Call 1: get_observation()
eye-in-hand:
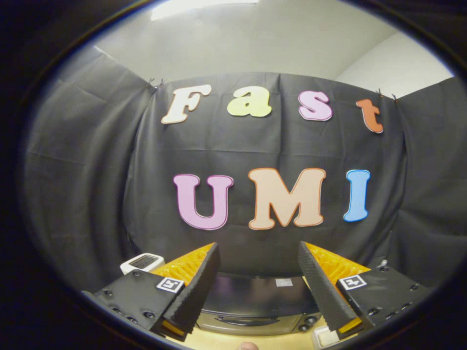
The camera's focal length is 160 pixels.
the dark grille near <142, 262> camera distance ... 50.7 cm
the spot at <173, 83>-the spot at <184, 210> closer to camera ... The spot at <184, 210>
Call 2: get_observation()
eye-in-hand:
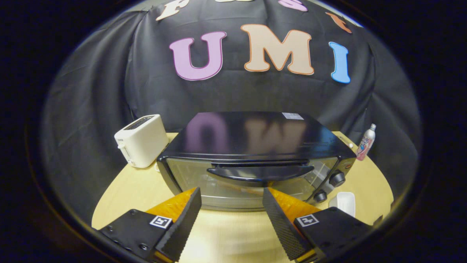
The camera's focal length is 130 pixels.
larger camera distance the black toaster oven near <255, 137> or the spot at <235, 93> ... The spot at <235, 93>
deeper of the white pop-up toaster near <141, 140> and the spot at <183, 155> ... The white pop-up toaster near <141, 140>
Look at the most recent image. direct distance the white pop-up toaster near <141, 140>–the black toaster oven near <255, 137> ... 38.0 cm
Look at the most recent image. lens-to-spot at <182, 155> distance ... 16.6 cm
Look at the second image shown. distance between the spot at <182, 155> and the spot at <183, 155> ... 0.3 cm
